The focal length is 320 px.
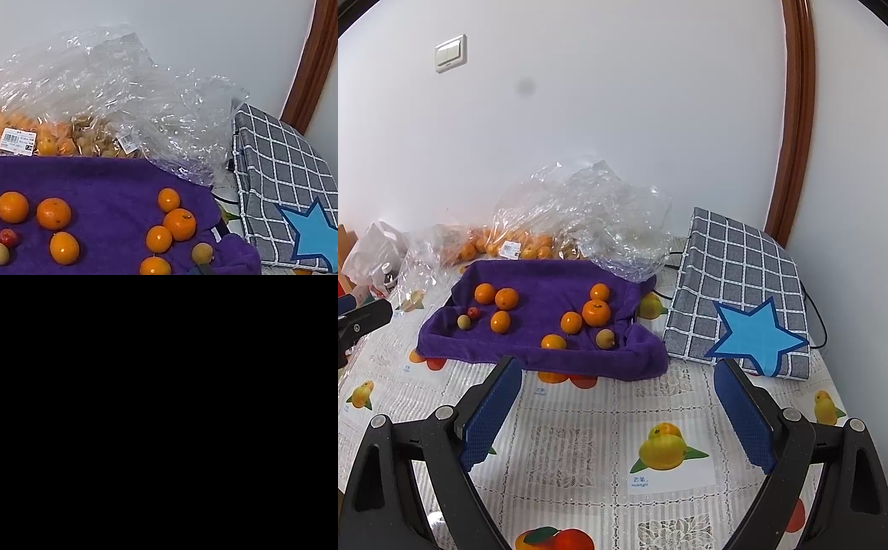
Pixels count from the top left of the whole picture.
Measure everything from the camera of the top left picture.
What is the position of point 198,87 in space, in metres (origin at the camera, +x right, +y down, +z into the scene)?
(0.041, -0.067, 0.428)

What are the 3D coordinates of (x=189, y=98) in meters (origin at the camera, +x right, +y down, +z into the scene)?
(0.029, -0.052, 0.433)

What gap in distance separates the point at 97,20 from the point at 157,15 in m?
0.112

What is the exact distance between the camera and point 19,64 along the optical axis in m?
0.455

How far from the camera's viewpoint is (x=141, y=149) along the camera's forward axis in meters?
0.487

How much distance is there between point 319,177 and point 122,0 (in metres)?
0.489

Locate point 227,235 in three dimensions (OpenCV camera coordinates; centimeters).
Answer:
(8.0, 12.1, 39.6)

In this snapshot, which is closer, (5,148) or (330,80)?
(5,148)

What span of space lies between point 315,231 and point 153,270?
305mm

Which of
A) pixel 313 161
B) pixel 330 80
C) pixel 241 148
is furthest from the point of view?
pixel 330 80

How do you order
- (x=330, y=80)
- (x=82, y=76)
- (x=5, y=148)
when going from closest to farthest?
(x=5, y=148), (x=82, y=76), (x=330, y=80)

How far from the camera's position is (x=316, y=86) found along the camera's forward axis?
0.734 meters

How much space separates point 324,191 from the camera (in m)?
0.562

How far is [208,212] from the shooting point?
1.416 feet

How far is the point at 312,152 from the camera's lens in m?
0.631

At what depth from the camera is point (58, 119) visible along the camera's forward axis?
0.502 m

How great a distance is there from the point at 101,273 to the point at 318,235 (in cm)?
35.7

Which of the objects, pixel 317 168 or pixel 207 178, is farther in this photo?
pixel 317 168

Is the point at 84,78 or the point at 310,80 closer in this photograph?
the point at 84,78

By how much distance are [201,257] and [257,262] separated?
0.073 metres

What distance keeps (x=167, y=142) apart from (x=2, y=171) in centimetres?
25.5

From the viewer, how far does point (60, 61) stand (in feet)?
1.614

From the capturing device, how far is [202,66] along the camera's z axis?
65.6 centimetres
